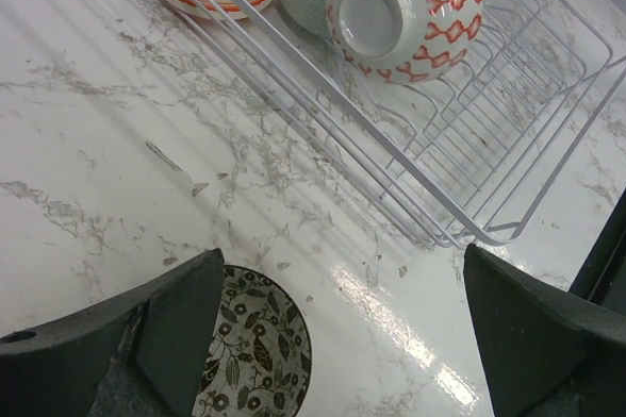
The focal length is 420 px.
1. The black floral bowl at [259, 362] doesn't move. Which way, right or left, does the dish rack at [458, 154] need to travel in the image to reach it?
Left
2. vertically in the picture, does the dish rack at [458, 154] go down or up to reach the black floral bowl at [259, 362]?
Down
